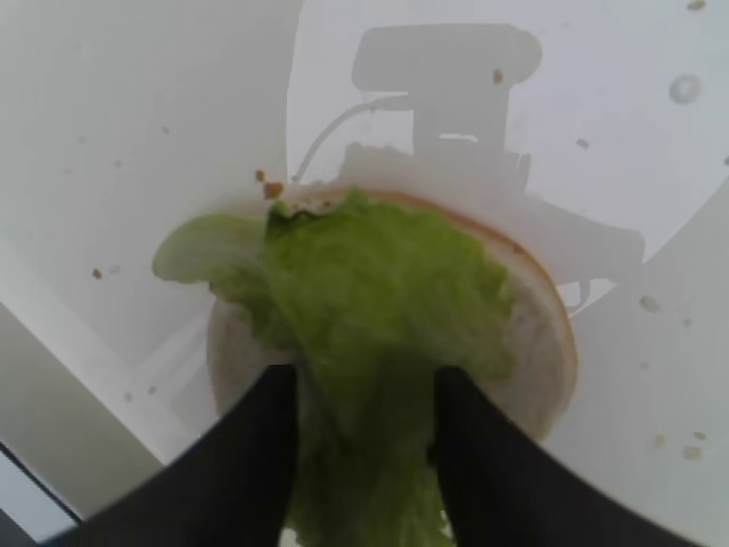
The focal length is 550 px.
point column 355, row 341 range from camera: 10.9 cm
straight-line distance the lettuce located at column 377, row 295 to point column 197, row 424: 8.7 cm
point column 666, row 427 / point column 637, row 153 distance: 7.1 cm
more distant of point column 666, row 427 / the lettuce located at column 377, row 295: Point column 666, row 427
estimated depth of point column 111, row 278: 15.2 cm
